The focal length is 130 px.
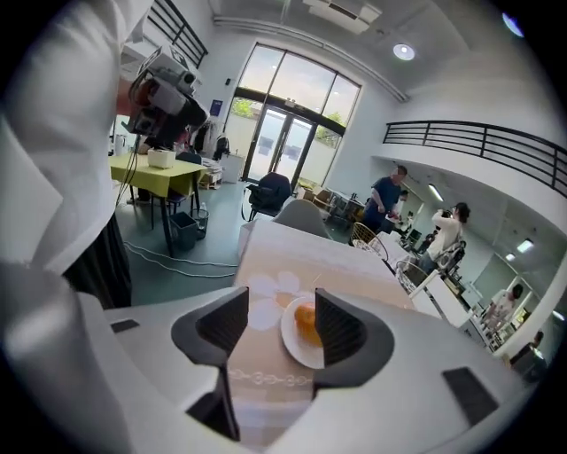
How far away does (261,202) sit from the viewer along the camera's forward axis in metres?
1.529

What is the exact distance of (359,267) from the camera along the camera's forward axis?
49.9 centimetres

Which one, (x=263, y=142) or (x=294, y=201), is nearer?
(x=294, y=201)

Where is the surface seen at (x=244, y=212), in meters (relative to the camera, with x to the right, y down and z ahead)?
(-0.698, -0.224, 2.351)

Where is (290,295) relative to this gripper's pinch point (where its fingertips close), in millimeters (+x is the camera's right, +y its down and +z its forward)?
(24, 113, 185)

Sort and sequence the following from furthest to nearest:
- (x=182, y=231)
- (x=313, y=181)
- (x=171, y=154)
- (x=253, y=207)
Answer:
1. (x=313, y=181)
2. (x=253, y=207)
3. (x=182, y=231)
4. (x=171, y=154)

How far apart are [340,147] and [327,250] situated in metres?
4.327

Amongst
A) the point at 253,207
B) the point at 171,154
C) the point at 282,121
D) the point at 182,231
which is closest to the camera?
the point at 171,154

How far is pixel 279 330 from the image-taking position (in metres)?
0.214

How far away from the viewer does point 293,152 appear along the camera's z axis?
381.4 cm

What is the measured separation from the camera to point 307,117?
10.769ft

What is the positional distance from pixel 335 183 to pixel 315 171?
74.1 centimetres

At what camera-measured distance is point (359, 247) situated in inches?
54.78

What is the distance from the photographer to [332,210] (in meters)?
3.402

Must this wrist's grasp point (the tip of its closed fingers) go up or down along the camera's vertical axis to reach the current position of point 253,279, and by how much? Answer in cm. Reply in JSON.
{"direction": "down", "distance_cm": 7.7}

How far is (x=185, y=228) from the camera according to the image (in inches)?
39.44

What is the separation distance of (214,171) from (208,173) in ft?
0.572

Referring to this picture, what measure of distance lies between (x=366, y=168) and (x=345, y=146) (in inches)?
41.78

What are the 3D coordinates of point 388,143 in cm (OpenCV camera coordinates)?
(336.7, -260.0, 320.1)

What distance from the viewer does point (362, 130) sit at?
10.880 ft

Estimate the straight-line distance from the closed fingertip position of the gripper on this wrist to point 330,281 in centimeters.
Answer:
33.1

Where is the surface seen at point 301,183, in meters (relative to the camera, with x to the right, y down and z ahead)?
(0.604, -1.306, 4.147)

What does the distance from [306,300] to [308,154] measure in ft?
14.413

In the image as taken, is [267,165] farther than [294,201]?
Yes

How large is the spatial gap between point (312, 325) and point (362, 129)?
5074mm

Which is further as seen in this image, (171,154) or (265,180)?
(265,180)

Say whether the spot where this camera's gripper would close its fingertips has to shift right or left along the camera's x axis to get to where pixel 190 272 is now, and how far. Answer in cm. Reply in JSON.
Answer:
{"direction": "left", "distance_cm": 76.9}
